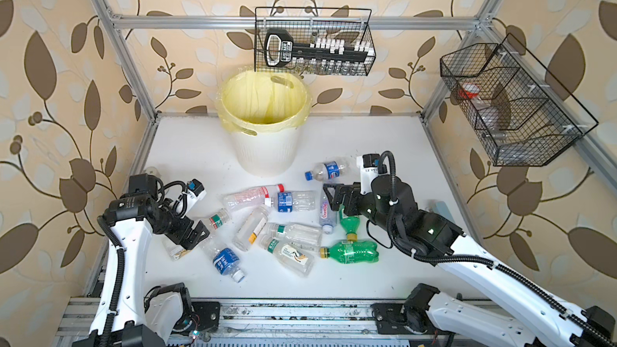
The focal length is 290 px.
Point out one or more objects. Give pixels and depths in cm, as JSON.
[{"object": "clear bottle green neck band", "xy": [305, 237], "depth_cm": 87.7}, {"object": "white ribbed trash bin", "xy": [272, 152], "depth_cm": 92.4}, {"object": "black white tool in basket", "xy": [281, 50], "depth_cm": 85.4}, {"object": "clear bottle blue cap", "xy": [334, 169], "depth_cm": 99.2}, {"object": "red cap item in basket", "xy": [470, 90], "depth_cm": 81.7}]
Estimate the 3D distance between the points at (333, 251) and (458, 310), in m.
0.32
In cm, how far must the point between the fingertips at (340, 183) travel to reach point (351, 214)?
11.0
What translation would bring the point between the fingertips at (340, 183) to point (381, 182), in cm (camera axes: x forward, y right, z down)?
-18.6, 3.6, -2.9
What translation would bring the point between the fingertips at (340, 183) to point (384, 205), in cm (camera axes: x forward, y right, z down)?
-21.0, 3.1, 1.1
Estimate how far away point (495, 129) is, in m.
0.74
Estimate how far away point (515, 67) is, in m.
0.77
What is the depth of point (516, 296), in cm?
43.3
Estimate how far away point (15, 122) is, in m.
0.61
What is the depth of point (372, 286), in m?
0.80
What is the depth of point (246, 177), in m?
1.05
